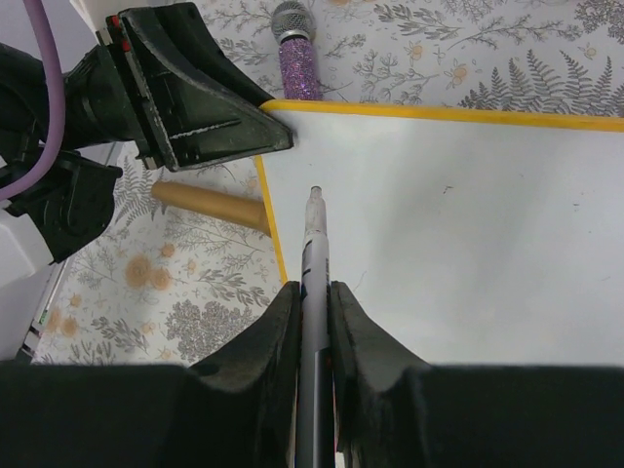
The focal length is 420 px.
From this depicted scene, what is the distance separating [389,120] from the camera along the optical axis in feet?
0.825

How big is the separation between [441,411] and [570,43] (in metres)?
0.511

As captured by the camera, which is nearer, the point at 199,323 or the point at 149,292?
the point at 199,323

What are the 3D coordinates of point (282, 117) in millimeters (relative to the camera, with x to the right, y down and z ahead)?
(-20, -77, 280)

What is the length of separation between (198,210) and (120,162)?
0.601ft

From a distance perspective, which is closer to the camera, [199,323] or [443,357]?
[443,357]

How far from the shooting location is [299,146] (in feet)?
0.945

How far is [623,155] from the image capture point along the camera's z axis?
0.710 feet

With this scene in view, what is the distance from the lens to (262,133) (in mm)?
272

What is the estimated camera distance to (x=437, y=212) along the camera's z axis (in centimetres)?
27.2

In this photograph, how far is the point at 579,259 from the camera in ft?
0.821

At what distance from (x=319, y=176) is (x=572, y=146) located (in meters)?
0.154

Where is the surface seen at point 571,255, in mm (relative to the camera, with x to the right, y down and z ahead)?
(157, 13, 251)

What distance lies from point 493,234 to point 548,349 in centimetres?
10.1

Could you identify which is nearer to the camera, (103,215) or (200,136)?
(200,136)

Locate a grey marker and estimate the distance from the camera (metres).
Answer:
(315, 244), 0.153 metres

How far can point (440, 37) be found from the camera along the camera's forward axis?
47.4 centimetres

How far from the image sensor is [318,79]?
0.522m
